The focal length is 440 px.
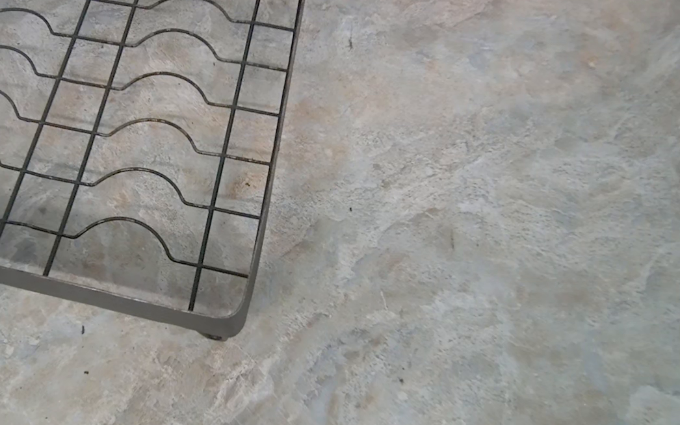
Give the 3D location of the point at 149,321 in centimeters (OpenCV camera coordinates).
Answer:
(-11.7, 6.4, 24.8)

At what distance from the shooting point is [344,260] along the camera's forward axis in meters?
0.29

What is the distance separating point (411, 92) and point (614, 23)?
0.564 feet

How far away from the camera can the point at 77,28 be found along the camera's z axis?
295mm

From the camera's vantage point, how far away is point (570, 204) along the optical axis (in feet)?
1.12

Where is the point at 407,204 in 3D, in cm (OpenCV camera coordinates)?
(4.1, -0.4, 31.6)

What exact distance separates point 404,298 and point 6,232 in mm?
261

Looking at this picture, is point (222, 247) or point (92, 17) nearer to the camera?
point (222, 247)

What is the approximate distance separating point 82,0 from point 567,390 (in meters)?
0.41

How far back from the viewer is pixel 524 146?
352 millimetres

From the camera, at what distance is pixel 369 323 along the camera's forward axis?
28.0 cm

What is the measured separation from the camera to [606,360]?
0.30 metres

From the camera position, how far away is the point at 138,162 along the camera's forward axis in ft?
0.90

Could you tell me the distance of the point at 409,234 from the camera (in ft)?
1.01

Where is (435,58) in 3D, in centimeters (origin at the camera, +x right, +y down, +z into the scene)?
(6.6, -10.8, 36.9)

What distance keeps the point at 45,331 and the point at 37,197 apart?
0.279 feet

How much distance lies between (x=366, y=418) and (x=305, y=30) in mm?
268

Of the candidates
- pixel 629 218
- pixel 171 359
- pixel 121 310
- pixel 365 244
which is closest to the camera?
pixel 121 310

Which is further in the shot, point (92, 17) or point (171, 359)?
point (92, 17)

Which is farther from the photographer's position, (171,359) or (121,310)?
(171,359)

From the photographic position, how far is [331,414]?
0.26m

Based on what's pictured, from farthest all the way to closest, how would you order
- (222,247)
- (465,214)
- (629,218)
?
1. (629,218)
2. (465,214)
3. (222,247)

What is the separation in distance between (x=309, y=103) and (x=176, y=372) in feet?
0.66
